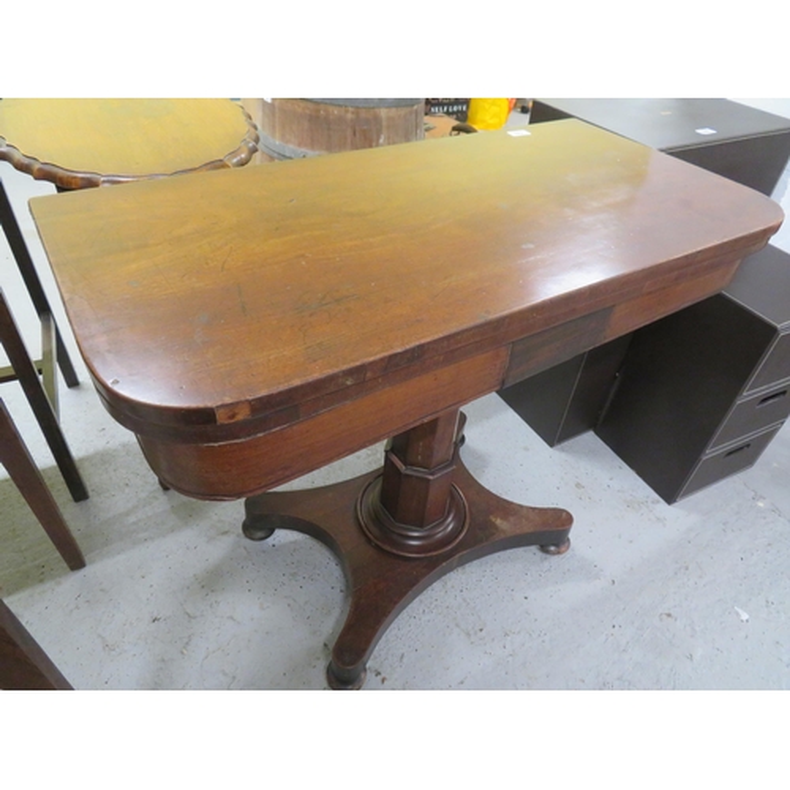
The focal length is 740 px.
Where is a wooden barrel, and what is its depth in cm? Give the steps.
Position in the image: (335, 125)
Edge pixels: (259, 130), (424, 116)
Size in the image = sqrt((424 - 259)**2 + (130 - 116)**2) = 166 px
Physical size ~ 48.0 cm
Depth = focal length * physical size / size in the image = 740 * 48.0 / 166 = 214.0 cm
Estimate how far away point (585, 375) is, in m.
2.08
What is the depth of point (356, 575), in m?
1.76
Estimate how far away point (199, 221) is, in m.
1.32
